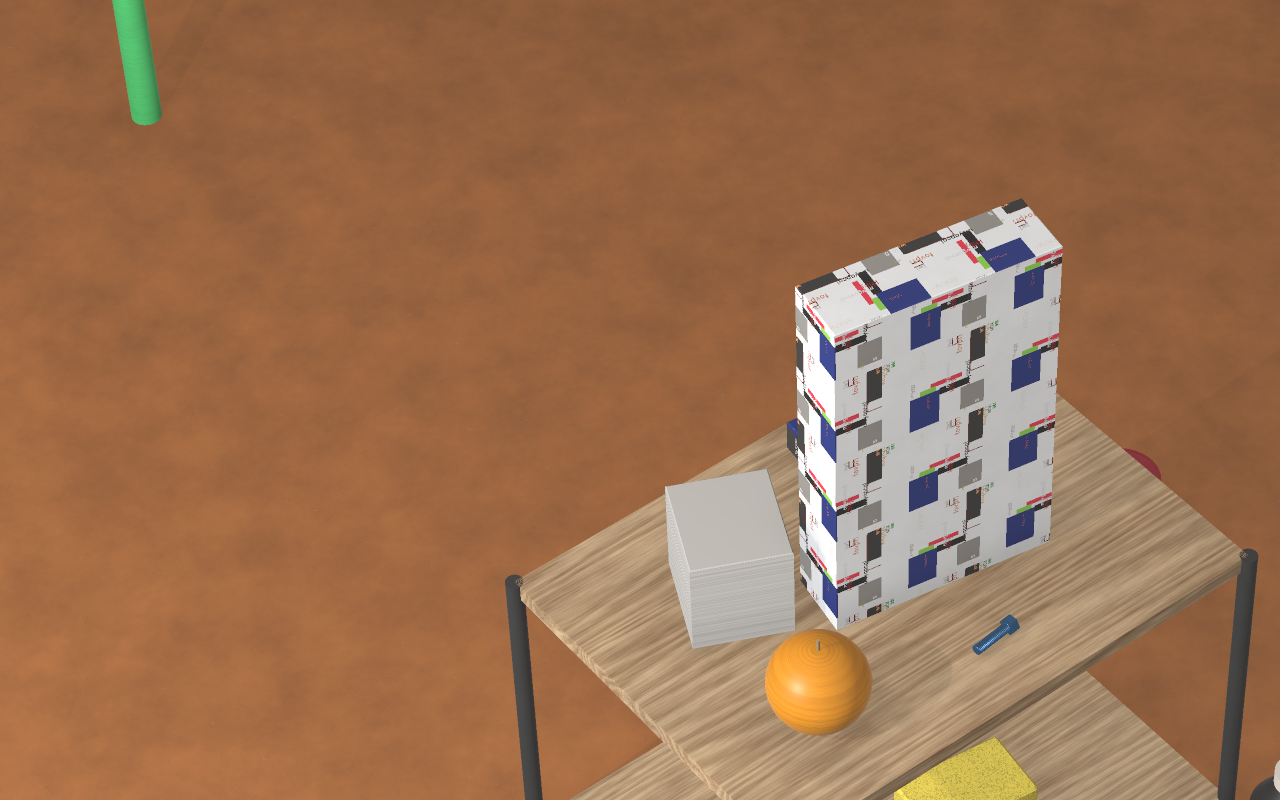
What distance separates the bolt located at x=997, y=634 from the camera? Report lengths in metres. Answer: The camera sees the bolt located at x=997, y=634 at a depth of 3.07 m.
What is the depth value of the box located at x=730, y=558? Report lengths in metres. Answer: In camera coordinates, the box located at x=730, y=558 has a depth of 3.03 m.
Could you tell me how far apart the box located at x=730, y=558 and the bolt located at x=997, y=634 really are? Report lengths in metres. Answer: Straight-line distance, the box located at x=730, y=558 to the bolt located at x=997, y=634: 0.20 m.
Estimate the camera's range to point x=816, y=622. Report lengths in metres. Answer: Looking through the camera, point x=816, y=622 is about 3.09 m away.
